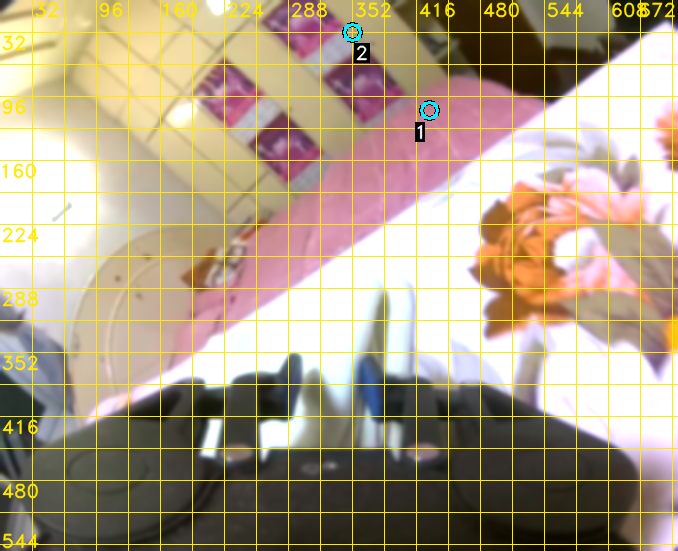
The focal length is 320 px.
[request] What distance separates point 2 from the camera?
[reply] 1.60 m
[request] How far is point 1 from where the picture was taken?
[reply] 1.17 m
